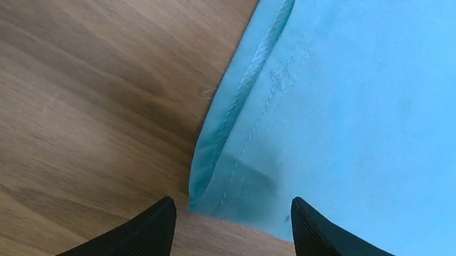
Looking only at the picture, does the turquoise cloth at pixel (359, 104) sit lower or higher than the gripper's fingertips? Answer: The turquoise cloth at pixel (359, 104) is higher in the picture.
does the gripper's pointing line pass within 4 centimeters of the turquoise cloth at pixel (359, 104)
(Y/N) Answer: N.
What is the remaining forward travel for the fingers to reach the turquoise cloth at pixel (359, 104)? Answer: 4.5 centimeters along the approach axis.
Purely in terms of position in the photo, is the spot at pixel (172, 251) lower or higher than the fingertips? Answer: The spot at pixel (172, 251) is lower in the photo.
